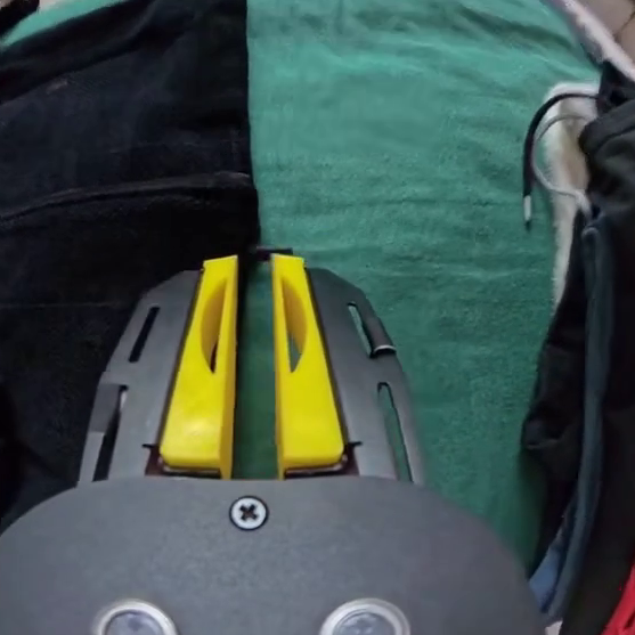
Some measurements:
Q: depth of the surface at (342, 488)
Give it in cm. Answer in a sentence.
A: Measured from the camera, the surface at (342, 488) is 5.3cm away.
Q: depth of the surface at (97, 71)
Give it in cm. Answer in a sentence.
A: Measured from the camera, the surface at (97, 71) is 20.6cm away.
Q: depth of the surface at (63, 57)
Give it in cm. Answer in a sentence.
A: Measured from the camera, the surface at (63, 57) is 19.9cm away.
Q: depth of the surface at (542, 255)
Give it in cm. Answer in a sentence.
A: Measured from the camera, the surface at (542, 255) is 24.1cm away.
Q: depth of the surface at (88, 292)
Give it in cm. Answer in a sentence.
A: Measured from the camera, the surface at (88, 292) is 19.2cm away.
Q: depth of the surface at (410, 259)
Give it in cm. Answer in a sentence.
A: Measured from the camera, the surface at (410, 259) is 22.8cm away.
